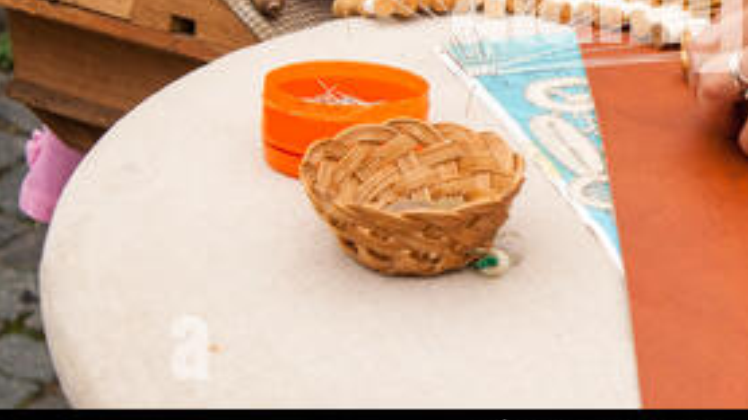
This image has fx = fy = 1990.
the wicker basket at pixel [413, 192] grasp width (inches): 4
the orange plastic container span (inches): 4
